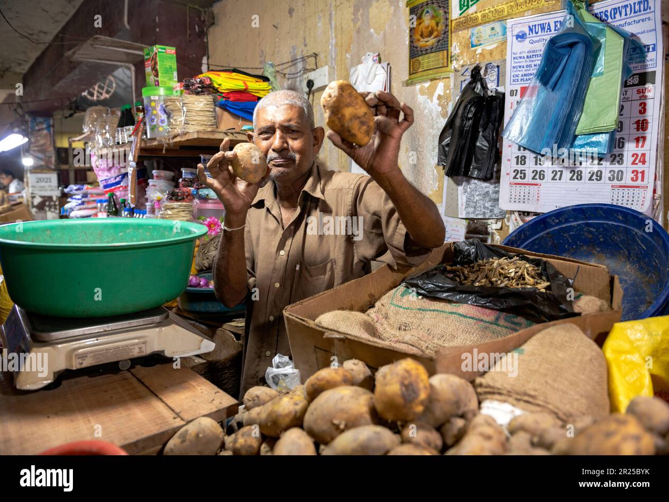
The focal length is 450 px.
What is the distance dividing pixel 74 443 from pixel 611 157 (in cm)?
243

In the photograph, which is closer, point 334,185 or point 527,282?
point 527,282

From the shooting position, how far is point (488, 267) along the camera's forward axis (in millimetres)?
1794

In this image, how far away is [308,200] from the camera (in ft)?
7.73

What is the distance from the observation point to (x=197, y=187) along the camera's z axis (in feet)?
13.4

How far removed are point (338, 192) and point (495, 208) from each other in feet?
3.45

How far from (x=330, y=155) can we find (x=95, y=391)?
3.03m

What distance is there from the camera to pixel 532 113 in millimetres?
2396

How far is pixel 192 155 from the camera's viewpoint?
15.5 ft

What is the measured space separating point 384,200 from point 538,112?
1.04 metres

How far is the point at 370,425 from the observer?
969 millimetres

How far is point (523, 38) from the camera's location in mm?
2464

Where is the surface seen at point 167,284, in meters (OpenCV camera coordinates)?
(-0.53, 0.11, 1.42)

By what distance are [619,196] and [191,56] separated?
16.0 ft

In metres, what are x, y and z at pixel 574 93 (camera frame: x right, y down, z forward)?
(1.17, -0.77, 2.19)

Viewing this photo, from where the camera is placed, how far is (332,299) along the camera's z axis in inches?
63.9

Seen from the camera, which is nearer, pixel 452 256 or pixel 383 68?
pixel 452 256

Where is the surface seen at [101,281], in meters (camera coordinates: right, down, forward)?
(-0.66, 0.09, 1.28)

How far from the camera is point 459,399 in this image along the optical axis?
3.24 feet

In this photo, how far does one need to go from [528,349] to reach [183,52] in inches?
212

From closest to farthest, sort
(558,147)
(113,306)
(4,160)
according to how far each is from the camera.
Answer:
1. (113,306)
2. (558,147)
3. (4,160)

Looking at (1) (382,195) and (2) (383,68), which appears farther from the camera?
(2) (383,68)

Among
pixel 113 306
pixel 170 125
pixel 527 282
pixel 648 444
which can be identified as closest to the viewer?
pixel 648 444
